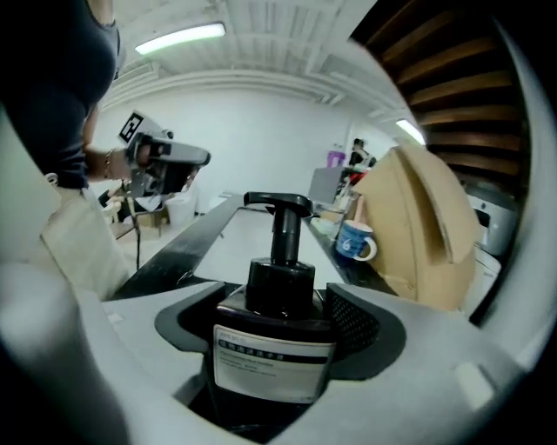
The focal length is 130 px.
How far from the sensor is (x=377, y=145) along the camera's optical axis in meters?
2.098

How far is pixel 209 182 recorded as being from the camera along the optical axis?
2401mm

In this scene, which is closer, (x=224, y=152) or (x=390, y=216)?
(x=390, y=216)

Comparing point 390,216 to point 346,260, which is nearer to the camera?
point 390,216

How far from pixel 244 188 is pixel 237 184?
167 millimetres

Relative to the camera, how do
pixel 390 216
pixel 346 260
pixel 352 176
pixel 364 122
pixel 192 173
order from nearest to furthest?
pixel 192 173, pixel 390 216, pixel 346 260, pixel 352 176, pixel 364 122

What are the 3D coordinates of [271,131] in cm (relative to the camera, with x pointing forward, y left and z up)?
(212.6, 10.5, 162.3)

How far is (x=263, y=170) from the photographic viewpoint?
7.740ft

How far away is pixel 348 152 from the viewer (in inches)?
86.74

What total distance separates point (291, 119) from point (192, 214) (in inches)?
99.53

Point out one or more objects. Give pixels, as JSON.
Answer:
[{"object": "black pump bottle", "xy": [276, 330]}]

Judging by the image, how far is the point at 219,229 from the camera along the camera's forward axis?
1.167 feet

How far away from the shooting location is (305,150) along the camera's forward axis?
2237 mm

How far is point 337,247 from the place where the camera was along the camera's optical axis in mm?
329

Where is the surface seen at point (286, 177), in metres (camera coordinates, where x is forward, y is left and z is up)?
(2.401, -0.185, 0.811)

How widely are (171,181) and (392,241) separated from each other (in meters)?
0.472

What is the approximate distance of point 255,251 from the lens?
0.303m

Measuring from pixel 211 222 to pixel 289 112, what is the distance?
102.32 inches
